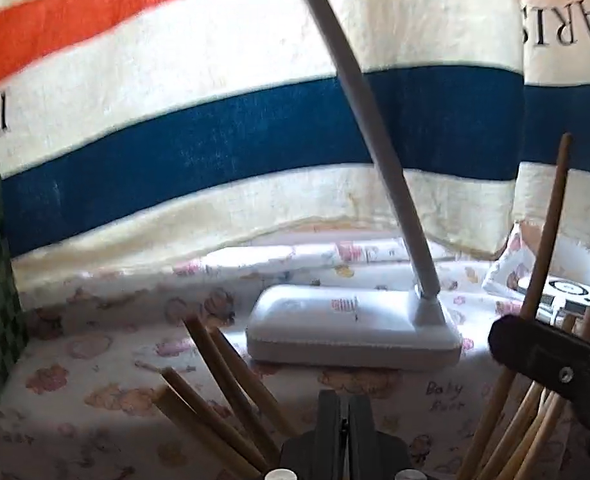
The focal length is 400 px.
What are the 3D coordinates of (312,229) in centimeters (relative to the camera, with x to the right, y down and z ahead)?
(1.5, -0.9, 33.0)

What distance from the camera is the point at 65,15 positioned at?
0.226 meters

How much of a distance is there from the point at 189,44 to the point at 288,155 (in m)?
0.107

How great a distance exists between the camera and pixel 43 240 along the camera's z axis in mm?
249

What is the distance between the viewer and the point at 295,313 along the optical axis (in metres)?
0.244

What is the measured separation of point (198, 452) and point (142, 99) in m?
0.222

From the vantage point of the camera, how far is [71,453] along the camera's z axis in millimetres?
159

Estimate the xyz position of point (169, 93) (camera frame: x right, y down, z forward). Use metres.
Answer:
(-0.086, -0.101, 0.247)

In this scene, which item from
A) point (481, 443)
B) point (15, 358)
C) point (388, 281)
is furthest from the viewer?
point (388, 281)

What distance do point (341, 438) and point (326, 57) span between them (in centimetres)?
23.1

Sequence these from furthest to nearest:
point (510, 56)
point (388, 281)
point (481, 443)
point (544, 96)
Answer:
point (388, 281) > point (544, 96) > point (510, 56) > point (481, 443)

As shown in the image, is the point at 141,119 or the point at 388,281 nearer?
the point at 141,119

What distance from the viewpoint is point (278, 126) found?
0.875ft

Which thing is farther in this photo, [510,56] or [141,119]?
[141,119]

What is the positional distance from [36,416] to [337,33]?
0.264 m

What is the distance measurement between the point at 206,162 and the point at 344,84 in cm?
11.0

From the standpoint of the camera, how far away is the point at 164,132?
25.4cm

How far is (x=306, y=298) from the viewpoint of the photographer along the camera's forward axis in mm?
265

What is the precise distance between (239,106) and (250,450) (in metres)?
0.214

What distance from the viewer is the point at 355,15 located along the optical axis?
21.5 cm

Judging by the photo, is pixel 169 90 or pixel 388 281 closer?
pixel 169 90

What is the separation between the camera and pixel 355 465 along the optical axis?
0.250 feet

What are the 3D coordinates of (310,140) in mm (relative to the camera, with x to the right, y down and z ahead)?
(10, -70, 270)
